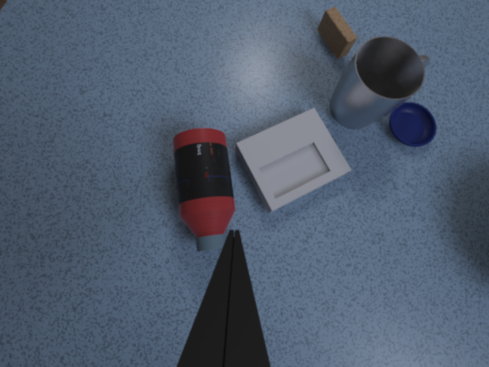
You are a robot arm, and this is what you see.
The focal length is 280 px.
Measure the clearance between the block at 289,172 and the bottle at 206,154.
approx. 1.2 cm
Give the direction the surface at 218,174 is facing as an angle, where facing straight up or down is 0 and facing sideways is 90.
approx. 33°
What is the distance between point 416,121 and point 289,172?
approx. 18.8 cm
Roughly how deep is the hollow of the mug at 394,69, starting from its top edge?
approx. 7.9 cm
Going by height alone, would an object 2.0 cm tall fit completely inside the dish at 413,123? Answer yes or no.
no
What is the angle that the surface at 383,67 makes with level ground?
approx. 87°
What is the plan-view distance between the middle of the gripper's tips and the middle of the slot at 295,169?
approx. 10.5 cm
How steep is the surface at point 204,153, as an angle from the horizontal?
approx. 9°
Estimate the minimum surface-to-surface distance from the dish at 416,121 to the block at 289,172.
approx. 7.9 cm
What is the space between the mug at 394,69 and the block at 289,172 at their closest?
approx. 2.4 cm
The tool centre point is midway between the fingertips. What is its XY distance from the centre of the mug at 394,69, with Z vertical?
approx. 22.7 cm
